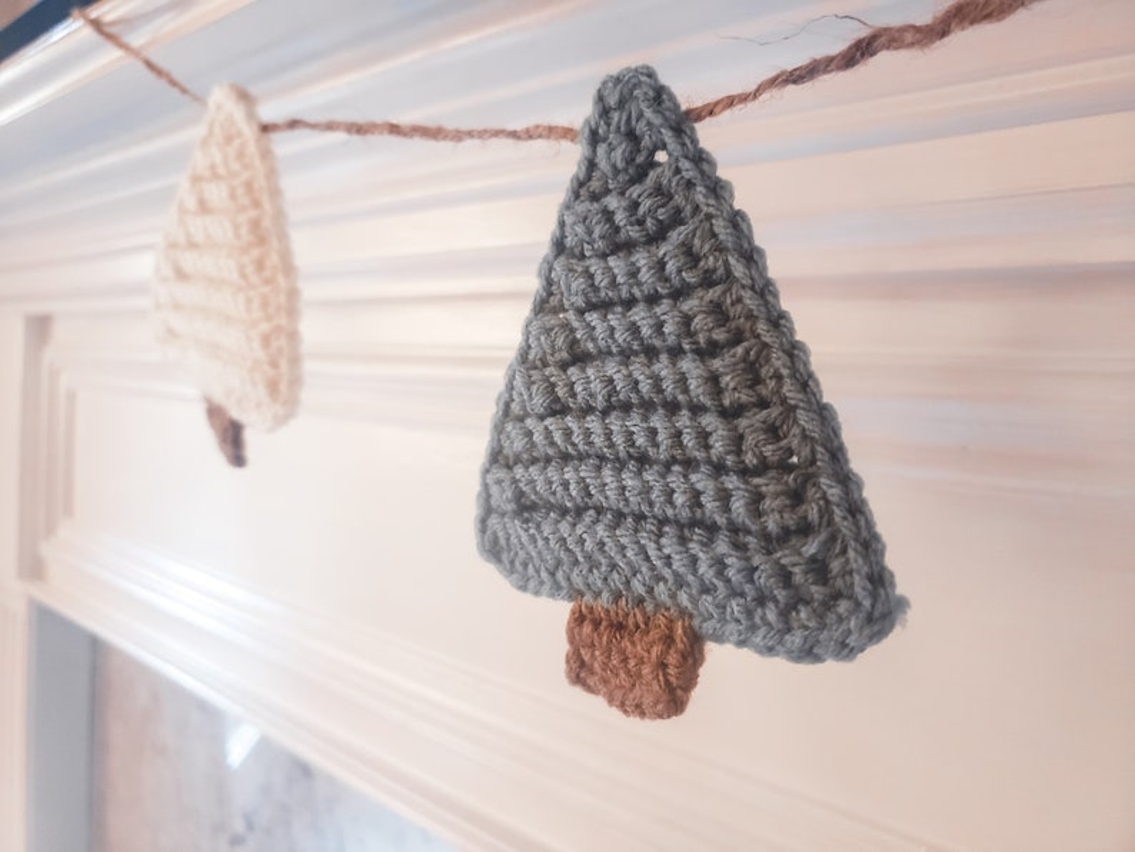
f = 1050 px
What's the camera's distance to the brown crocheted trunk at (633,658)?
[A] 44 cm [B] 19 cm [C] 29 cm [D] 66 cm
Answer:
B
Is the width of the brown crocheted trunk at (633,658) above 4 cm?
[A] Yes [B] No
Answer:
B
